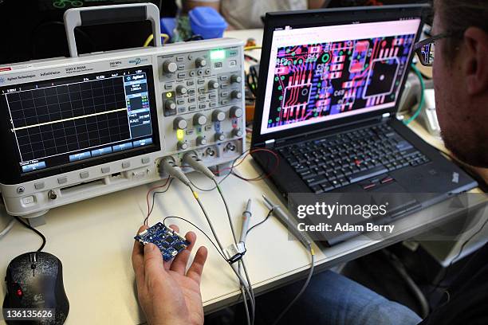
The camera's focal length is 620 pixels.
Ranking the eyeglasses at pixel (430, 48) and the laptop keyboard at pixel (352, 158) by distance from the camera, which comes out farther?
the laptop keyboard
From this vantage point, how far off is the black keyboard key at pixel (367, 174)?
about 118.5 centimetres
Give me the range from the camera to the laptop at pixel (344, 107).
about 126.6 centimetres
